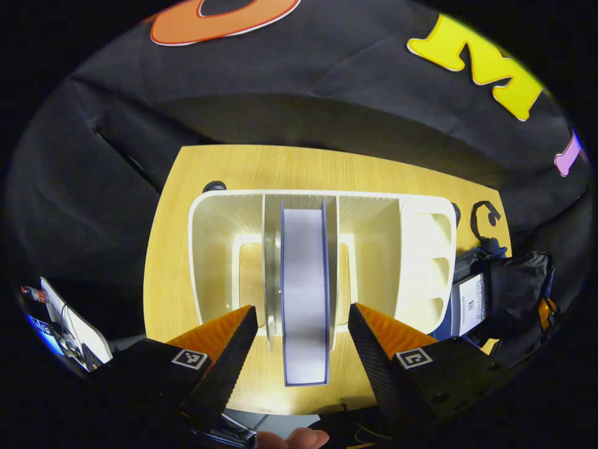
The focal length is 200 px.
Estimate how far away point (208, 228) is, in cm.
22.3
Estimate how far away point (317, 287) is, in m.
0.130
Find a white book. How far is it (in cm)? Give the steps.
Position in the image: (303, 226)
Edges: (281, 295), (328, 295)
Size in the image = 328 − 281 = 47 px
Real size ≈ 3.2 cm
Depth = focal length × real size ÷ size in the image = 200 × 3.2 ÷ 47 = 13.6 cm
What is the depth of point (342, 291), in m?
0.352
